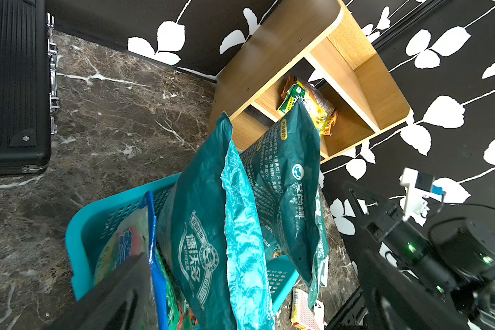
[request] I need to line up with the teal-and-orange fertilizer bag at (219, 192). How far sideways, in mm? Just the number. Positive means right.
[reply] -27
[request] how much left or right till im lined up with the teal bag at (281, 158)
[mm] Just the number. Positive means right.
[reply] +24
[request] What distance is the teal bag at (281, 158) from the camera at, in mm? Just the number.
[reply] 202
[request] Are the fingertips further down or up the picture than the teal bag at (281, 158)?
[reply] down
